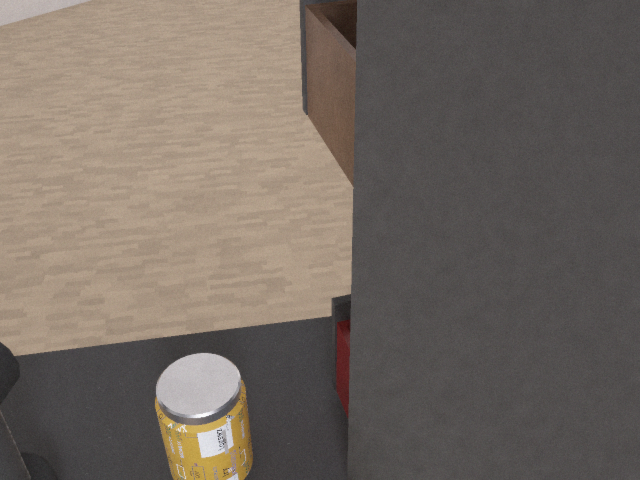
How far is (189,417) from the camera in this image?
63.2 cm

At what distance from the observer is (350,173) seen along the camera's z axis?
0.581 m

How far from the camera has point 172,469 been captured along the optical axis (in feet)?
2.304

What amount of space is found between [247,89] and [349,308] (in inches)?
97.34

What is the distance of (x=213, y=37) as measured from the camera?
3573 millimetres

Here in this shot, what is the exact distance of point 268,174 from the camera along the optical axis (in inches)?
97.44

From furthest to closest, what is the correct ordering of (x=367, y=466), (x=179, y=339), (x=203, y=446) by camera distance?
1. (x=179, y=339)
2. (x=203, y=446)
3. (x=367, y=466)

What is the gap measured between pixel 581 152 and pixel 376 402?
1.160 ft

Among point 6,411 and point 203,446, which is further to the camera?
point 6,411

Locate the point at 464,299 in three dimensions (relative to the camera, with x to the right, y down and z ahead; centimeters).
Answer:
(7.3, 3.0, 34.5)

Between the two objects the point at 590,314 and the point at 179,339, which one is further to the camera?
the point at 179,339

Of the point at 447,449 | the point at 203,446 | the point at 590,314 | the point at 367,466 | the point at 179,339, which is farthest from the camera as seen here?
the point at 179,339

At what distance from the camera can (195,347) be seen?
2.885 ft

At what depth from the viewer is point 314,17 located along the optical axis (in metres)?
0.599

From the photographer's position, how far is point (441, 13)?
311 mm

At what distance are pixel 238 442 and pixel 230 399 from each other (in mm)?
60

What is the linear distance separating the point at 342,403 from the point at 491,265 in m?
0.506

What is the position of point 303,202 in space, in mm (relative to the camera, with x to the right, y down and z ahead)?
(-56, -128, 2327)

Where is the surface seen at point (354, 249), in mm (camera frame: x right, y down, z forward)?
(26, 7, 523)

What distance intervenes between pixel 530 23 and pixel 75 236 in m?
2.123

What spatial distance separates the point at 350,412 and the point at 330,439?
0.459 feet

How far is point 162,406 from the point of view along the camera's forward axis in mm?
643

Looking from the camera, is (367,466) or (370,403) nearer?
(370,403)
